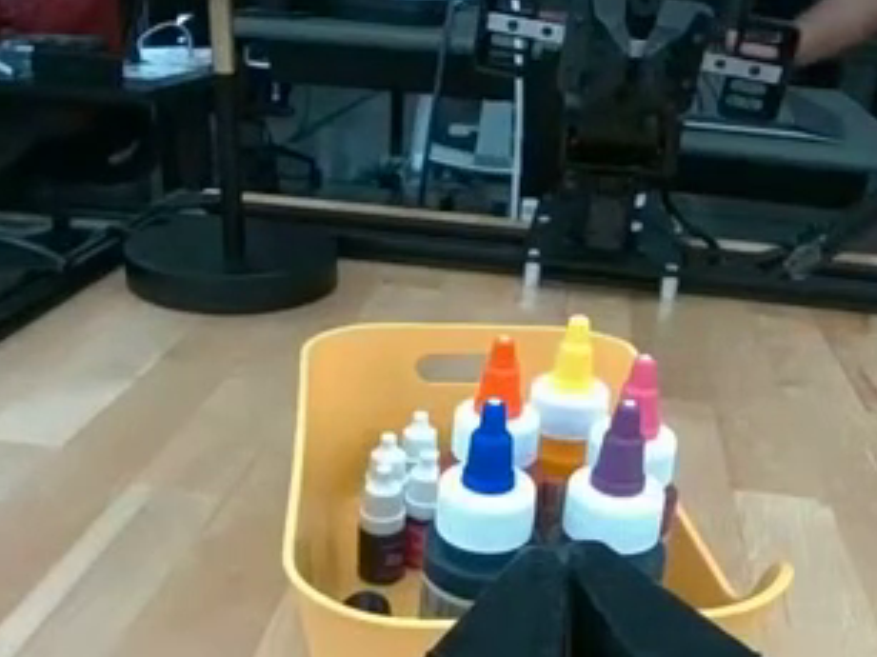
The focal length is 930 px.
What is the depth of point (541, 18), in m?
0.54
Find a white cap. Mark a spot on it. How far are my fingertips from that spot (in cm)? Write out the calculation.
Where the fingertips would meet: at (568, 587), depth ≈ 11.0 cm
White cap: at (618, 521), depth ≈ 26.3 cm
Forward = object depth - fingertip depth = 26.3 - 11.0 = 15.3 cm
Right of the fingertips ≈ 2.9 cm
Down from the fingertips ≈ 0.8 cm
Distance = sqrt(forward^2 + right^2 + down^2) = sqrt(15.3^2 + 2.9^2 + 0.8^2) = 15.6 cm
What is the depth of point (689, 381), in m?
0.58
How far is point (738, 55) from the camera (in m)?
0.55
